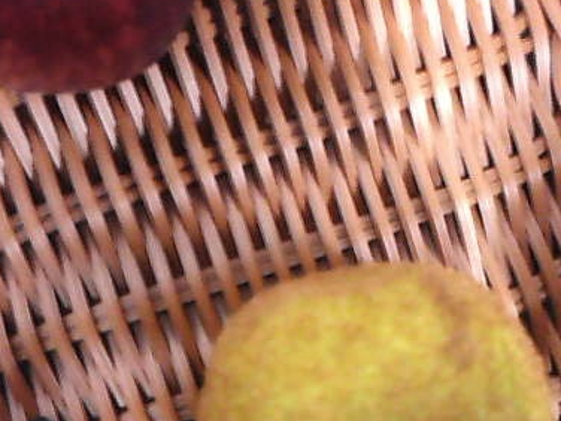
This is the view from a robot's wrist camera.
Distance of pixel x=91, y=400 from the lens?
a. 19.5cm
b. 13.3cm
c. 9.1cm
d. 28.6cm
b.
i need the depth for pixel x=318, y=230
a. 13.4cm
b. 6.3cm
a.
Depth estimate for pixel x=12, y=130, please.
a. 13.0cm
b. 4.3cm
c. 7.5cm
a.
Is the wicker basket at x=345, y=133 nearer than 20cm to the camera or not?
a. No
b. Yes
b.
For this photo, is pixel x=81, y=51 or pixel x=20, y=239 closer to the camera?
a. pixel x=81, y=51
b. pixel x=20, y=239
a.
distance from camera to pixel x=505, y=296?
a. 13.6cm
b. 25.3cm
a.
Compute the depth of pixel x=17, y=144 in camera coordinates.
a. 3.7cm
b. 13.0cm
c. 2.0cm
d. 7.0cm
b.
